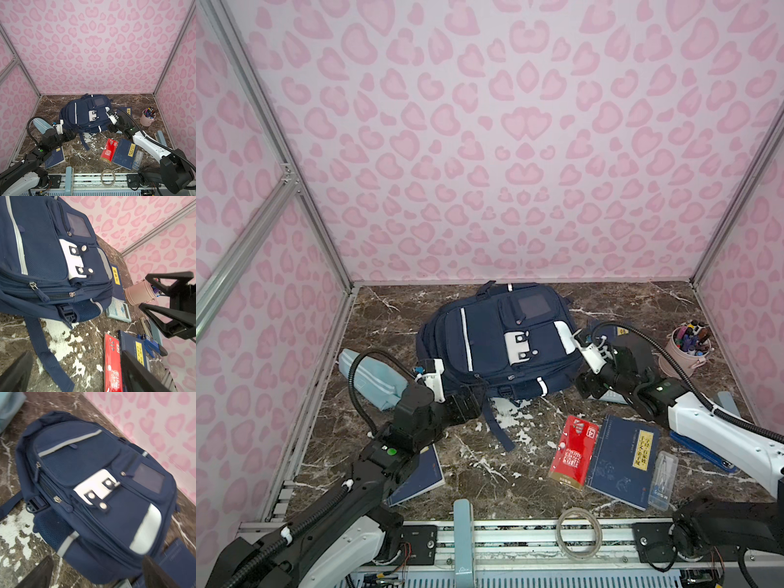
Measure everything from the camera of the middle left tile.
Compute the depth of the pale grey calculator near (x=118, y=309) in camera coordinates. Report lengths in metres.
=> 0.446 metres
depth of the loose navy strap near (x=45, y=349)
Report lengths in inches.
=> 7.3 inches
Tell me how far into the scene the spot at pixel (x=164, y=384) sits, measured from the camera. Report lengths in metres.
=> 0.580 metres
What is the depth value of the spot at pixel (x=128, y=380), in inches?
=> 3.5 inches
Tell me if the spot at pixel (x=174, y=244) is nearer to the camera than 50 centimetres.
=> no
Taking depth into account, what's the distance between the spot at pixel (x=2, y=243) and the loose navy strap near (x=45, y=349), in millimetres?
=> 177 millimetres
